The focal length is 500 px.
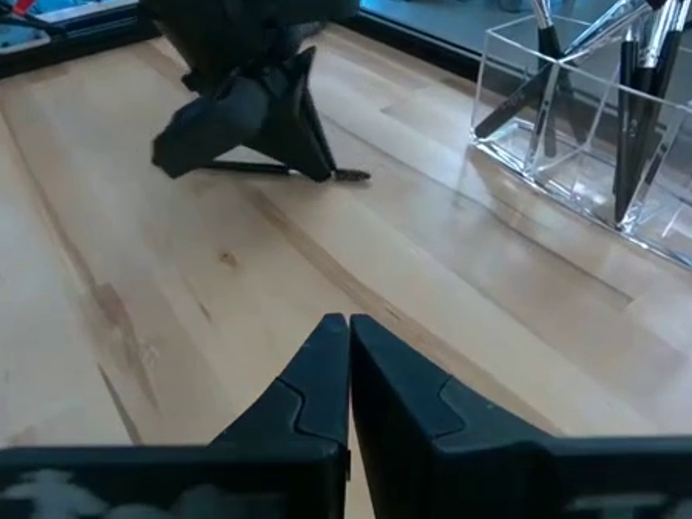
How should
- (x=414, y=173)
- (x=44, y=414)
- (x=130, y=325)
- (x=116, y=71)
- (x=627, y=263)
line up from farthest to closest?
(x=116, y=71), (x=414, y=173), (x=627, y=263), (x=130, y=325), (x=44, y=414)

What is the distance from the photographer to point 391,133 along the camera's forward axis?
0.380m

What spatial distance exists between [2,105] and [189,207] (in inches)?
9.97

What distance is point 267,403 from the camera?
67 millimetres

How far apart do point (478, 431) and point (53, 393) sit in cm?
21.7

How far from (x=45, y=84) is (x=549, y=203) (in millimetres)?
450

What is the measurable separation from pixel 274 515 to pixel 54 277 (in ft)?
0.928

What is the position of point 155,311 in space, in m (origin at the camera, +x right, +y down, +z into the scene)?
(-0.098, 0.027, 0.252)

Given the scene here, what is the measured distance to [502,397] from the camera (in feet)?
0.721

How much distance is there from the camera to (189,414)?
211 millimetres

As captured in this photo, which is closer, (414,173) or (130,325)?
(130,325)

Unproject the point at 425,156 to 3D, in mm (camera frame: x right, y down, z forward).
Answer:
(55, -72, 356)

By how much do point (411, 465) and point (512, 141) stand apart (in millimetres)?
316

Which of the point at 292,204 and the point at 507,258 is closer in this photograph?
the point at 507,258

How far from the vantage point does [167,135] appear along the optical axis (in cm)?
23.7

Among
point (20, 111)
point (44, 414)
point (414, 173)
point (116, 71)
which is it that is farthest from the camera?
point (116, 71)

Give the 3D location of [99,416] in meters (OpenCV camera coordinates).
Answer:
(-0.106, 0.068, 0.209)

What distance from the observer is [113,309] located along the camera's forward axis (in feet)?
0.828

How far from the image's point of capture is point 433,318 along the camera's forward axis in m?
0.250

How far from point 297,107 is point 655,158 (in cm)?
19.3

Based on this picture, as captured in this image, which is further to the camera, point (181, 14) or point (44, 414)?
point (181, 14)

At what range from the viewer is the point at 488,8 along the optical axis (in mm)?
2965

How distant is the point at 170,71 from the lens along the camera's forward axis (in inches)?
18.43
